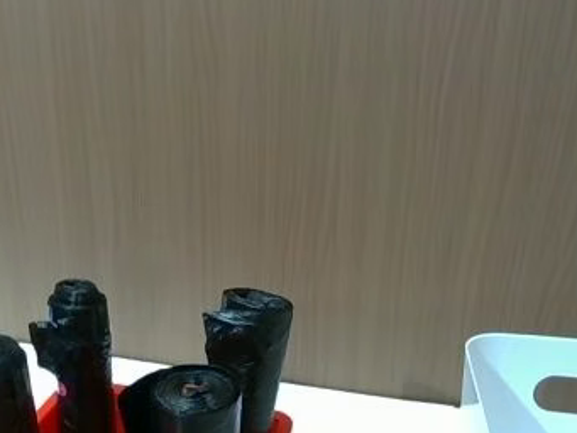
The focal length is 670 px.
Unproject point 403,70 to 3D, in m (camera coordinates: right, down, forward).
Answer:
(0.086, -0.111, 0.541)

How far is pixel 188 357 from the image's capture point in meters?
0.650

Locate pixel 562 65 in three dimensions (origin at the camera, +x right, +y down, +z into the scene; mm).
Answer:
(194, -107, 519)

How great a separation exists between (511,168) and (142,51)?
0.315 metres

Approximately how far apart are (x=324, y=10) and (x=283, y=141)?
10.6 centimetres

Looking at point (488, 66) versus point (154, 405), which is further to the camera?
point (488, 66)

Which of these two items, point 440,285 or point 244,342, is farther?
point 440,285

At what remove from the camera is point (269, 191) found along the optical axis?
58.7 centimetres

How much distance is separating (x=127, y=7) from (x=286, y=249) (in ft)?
0.817

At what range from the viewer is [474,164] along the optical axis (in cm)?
55.0

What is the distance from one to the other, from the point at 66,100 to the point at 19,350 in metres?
0.322

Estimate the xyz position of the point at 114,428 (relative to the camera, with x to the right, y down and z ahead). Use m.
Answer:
(-0.125, 0.153, 0.457)

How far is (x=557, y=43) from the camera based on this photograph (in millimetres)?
516

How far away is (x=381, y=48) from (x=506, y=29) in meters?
0.088

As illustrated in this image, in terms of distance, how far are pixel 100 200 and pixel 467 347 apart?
0.351 metres

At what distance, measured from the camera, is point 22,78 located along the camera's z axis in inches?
23.69

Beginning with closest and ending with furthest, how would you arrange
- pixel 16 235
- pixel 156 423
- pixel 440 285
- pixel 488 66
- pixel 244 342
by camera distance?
pixel 156 423 < pixel 244 342 < pixel 488 66 < pixel 440 285 < pixel 16 235

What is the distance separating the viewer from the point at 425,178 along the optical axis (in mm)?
560

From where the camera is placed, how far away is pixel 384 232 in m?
0.578

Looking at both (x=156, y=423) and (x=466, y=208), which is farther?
(x=466, y=208)

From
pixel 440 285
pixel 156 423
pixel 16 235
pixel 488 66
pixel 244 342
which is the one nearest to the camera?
pixel 156 423

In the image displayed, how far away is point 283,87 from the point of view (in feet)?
1.844

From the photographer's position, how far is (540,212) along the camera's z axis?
550 mm
